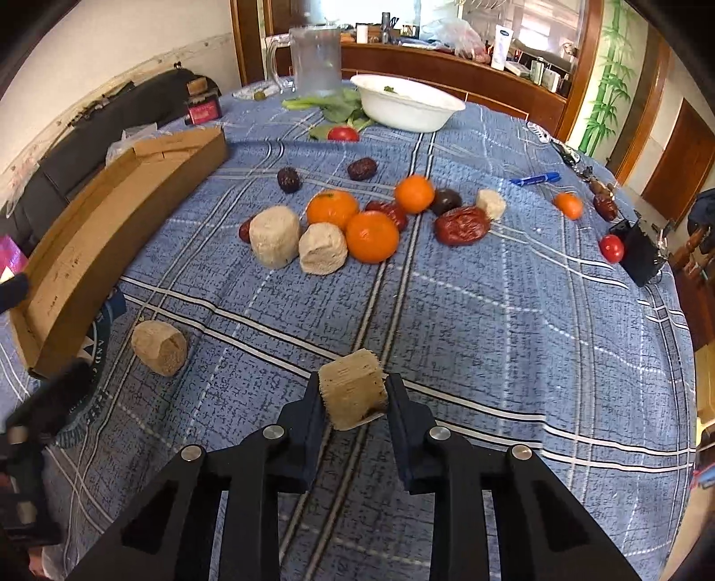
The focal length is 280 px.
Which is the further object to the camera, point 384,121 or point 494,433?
point 384,121

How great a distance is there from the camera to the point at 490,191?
20.3 cm

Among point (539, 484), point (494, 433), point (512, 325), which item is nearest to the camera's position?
point (539, 484)

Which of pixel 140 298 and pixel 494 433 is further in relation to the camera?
pixel 140 298

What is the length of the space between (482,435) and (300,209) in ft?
0.647

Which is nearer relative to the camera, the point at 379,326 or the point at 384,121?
the point at 379,326

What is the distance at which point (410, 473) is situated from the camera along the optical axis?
0.215 feet

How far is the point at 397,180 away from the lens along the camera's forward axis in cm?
22.7

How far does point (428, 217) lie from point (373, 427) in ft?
0.520

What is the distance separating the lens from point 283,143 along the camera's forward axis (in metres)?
0.249

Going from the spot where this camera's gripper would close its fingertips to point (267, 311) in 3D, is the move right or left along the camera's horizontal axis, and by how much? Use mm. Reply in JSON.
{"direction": "left", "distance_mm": 52}

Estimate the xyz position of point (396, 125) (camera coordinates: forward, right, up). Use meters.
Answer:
(0.280, 0.053, 0.224)

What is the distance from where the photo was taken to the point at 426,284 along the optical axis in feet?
0.552

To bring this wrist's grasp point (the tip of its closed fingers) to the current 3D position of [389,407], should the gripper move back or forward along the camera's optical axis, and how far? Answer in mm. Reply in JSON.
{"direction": "back", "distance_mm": 29}

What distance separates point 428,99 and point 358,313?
0.349 m

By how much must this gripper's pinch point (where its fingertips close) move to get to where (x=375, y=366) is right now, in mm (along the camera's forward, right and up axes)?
(-23, 8, 14)

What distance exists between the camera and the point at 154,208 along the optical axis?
0.185 m

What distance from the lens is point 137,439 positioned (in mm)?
109

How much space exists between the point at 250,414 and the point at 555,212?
29.5cm

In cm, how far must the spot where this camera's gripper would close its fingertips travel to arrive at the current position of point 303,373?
2.8

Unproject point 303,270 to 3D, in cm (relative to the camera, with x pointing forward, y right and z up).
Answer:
(16.5, -3.1, 2.3)

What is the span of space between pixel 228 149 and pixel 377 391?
303mm

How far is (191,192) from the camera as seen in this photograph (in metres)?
0.226

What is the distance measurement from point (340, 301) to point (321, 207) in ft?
0.207

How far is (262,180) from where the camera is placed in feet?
0.748

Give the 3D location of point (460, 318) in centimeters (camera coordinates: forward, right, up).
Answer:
(15.4, 6.4, -0.6)

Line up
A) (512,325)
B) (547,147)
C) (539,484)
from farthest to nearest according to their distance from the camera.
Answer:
(547,147) → (512,325) → (539,484)
